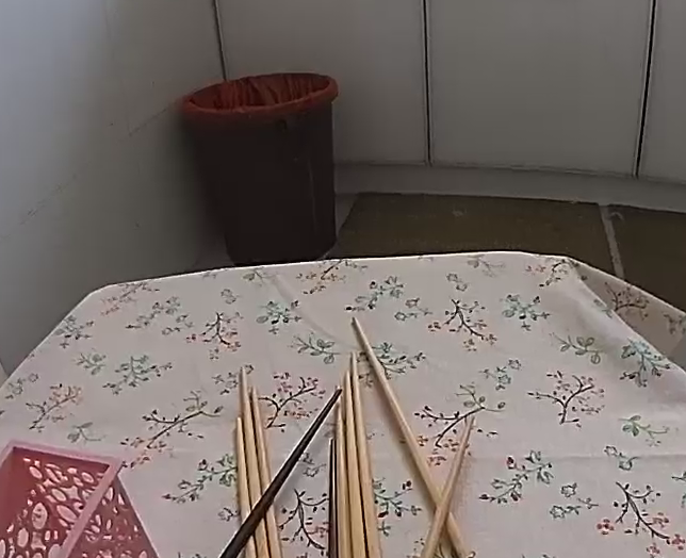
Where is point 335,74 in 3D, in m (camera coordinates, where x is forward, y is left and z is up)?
(1.224, 0.022, 0.395)

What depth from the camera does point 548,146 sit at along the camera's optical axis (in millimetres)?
1201

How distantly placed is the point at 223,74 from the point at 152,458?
100.5cm

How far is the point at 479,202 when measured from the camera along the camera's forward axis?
129.2 centimetres

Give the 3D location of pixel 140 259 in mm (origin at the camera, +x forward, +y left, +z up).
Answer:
(1031, 327, 39)

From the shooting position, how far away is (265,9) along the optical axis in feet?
3.876

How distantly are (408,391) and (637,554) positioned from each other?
0.655 ft

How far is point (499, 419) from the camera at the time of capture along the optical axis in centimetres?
43.0

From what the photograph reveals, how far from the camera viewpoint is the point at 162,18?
1.031 meters

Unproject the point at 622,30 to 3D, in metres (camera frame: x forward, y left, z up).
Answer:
(1.040, -0.476, 0.463)

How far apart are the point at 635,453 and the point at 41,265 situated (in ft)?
2.371

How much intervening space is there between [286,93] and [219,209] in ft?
0.825

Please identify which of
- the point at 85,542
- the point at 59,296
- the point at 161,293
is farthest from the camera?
the point at 59,296

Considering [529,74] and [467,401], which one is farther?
[529,74]

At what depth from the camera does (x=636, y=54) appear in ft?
3.466

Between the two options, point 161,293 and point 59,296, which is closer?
point 161,293

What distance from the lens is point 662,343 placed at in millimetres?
589

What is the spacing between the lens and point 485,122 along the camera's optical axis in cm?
121.1

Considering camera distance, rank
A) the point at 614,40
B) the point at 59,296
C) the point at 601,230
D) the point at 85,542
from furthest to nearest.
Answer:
the point at 601,230 > the point at 614,40 > the point at 59,296 > the point at 85,542

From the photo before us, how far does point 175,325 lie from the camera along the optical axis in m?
0.567

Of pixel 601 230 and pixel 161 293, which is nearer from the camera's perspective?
pixel 161 293

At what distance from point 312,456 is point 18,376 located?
0.297m

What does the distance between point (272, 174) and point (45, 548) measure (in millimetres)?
800
